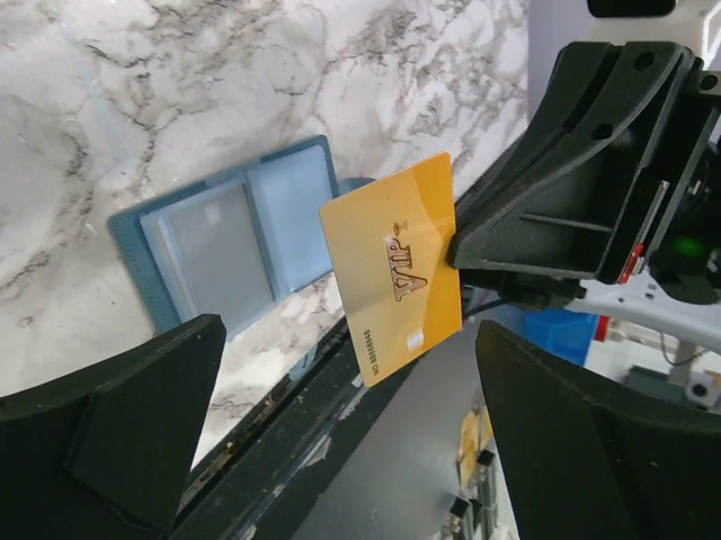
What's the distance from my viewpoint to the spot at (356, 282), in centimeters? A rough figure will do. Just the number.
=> 16
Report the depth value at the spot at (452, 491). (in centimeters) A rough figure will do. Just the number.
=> 76
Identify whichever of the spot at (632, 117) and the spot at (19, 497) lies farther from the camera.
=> spot at (632, 117)
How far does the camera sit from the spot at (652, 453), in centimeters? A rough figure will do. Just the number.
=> 6
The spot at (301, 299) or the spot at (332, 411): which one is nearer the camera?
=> spot at (301, 299)
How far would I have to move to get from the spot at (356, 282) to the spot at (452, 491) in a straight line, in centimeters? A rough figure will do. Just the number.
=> 72
